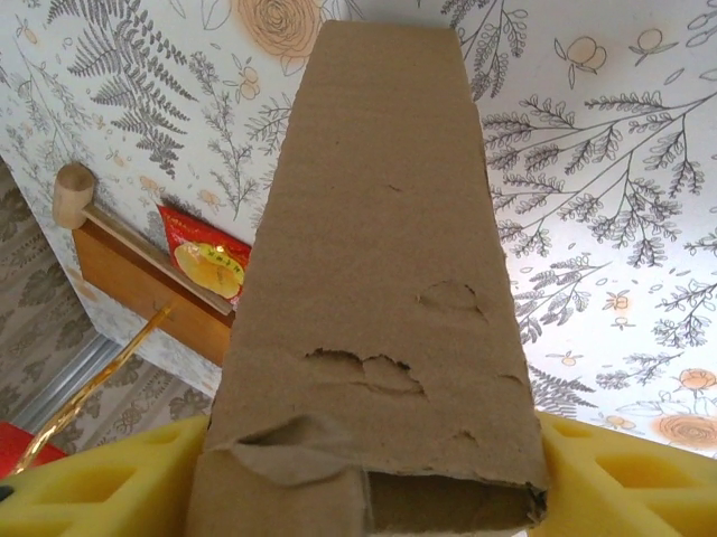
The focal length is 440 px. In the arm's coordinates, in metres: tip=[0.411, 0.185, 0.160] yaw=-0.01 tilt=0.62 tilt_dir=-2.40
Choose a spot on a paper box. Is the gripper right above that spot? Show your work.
Paper box: pixel (374, 360)
Going straight down, the gripper lands at: (523, 117)
Offset right in the image ≈ 0.000 m
Offset up in the image ≈ 0.026 m, ignoring height (the point only appears below the landing spot because of the viewpoint)
Image right, in the arm's axes = (cos(yaw), sin(yaw)) = (cos(-0.01), sin(-0.01)) = (1.000, -0.010)
Image up, in the arm's axes = (-sin(yaw), cos(yaw)) = (0.010, 1.000)
Move = offset right × image right + offset up × image up = 0.000 × (1.000, -0.010) + 0.026 × (0.010, 1.000) = (0.000, 0.026) m
Goal = tip + move = (0.411, 0.185) + (0.000, 0.026) = (0.411, 0.211) m
Distance to move = √(0.000² + 0.026²) = 0.026 m
Lined up (within 0.02 m)? 0.026 ≥ 0.02, so no
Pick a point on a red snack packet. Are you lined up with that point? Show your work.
Red snack packet: pixel (210, 256)
Going straight down, the gripper lands at: (523, 117)
Offset right in the image ≈ -0.200 m
Offset up in the image ≈ -0.159 m
Image right, in the arm's axes = (cos(yaw), sin(yaw)) = (cos(-0.01), sin(-0.01)) = (1.000, -0.010)
Image up, in the arm's axes = (-sin(yaw), cos(yaw)) = (0.010, 1.000)
Move = offset right × image right + offset up × image up = -0.200 × (1.000, -0.010) + (-0.159) × (0.010, 1.000) = (-0.202, -0.157) m
Goal = tip + move = (0.411, 0.185) + (-0.202, -0.157) = (0.209, 0.028) m
Distance to move = √((-0.202)² + (-0.157)²) = 0.256 m
Lined up (within 0.02 m)? 0.256 ≥ 0.02, so no
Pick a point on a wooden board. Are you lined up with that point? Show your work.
Wooden board: pixel (110, 265)
Going straight down, the gripper lands at: (523, 117)
Offset right in the image ≈ -0.340 m
Offset up in the image ≈ -0.226 m
Image right, in the arm's axes = (cos(yaw), sin(yaw)) = (cos(-0.01), sin(-0.01)) = (1.000, -0.010)
Image up, in the arm's axes = (-sin(yaw), cos(yaw)) = (0.010, 1.000)
Move = offset right × image right + offset up × image up = -0.340 × (1.000, -0.010) + (-0.226) × (0.010, 1.000) = (-0.342, -0.223) m
Goal = tip + move = (0.411, 0.185) + (-0.342, -0.223) = (0.069, -0.038) m
Distance to move = √((-0.342)² + (-0.223)²) = 0.408 m
Lined up (within 0.02 m)? 0.408 ≥ 0.02, so no
